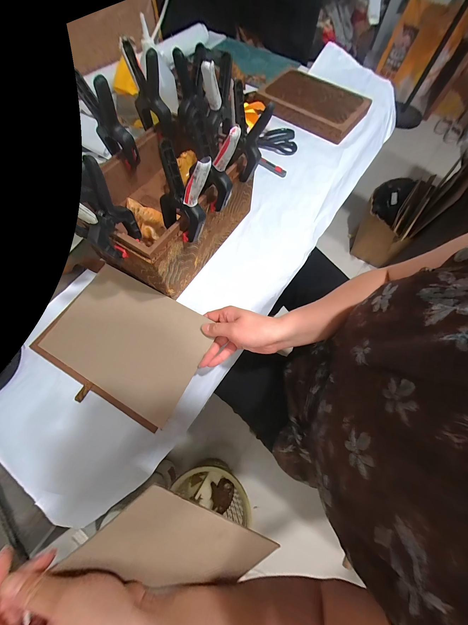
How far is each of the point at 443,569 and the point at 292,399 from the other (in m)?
0.300

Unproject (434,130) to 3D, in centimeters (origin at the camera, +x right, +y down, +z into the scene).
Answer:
(164.0, -148.7, 180.6)

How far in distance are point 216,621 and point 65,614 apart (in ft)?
0.440

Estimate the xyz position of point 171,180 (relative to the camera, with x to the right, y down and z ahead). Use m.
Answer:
(-0.076, -0.159, 0.268)

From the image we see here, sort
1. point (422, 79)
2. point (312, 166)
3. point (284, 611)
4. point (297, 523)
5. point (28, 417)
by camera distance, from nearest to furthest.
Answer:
point (284, 611) < point (28, 417) < point (312, 166) < point (297, 523) < point (422, 79)

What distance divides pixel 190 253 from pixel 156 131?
0.734 feet

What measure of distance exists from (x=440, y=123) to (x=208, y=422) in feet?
9.406

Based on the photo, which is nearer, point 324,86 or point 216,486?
point 324,86

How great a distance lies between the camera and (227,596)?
0.229 metres

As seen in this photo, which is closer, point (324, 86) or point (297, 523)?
point (324, 86)

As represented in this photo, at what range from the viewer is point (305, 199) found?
1.709 feet

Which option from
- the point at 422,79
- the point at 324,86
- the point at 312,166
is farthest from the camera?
the point at 422,79

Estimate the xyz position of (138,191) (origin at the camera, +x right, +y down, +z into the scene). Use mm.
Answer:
(-174, -219, 403)

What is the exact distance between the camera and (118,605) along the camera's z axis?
0.588ft

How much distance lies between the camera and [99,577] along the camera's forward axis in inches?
7.41

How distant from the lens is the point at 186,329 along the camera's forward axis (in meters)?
0.360

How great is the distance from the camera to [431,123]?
6.013 ft

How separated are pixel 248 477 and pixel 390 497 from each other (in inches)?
36.73

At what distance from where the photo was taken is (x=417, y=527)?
5.75 inches

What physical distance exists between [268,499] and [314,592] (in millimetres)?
745

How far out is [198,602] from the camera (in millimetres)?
213

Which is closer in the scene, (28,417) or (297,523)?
(28,417)

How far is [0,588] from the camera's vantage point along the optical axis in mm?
180
